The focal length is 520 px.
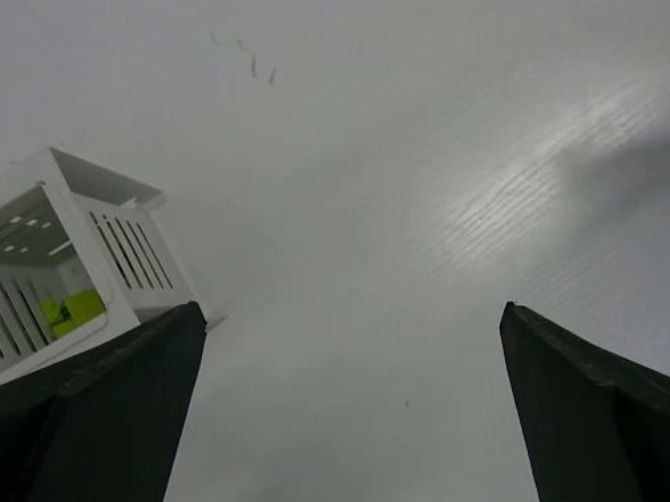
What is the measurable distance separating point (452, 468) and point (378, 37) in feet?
1.034

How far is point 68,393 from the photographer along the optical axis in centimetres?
8.9

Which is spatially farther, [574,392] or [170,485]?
[170,485]

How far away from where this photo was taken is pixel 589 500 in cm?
8.8

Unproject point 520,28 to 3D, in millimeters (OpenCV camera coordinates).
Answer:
(137, -164, 373)

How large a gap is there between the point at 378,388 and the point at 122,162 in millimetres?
256

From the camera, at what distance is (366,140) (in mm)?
382

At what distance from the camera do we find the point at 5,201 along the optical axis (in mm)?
274

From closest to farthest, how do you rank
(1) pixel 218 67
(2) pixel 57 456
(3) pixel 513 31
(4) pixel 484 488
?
1. (2) pixel 57 456
2. (4) pixel 484 488
3. (3) pixel 513 31
4. (1) pixel 218 67

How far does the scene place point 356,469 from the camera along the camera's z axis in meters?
0.362

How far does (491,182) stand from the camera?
366mm

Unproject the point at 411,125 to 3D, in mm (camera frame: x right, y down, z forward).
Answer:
(56, -92, 378)

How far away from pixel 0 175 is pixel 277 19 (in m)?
0.225

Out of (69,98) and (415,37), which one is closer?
(415,37)

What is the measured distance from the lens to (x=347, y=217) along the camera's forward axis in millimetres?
379

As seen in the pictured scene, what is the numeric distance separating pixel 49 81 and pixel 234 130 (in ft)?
0.512

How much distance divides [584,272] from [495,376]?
0.096 metres

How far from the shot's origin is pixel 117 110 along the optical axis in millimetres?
412

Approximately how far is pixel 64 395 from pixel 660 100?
0.406 meters

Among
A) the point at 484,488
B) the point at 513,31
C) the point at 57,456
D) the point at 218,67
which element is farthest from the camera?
the point at 218,67

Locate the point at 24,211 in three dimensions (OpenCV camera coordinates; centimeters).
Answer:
(-16.6, -2.1, 29.0)

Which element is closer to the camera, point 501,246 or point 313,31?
point 501,246

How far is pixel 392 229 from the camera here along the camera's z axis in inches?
14.70
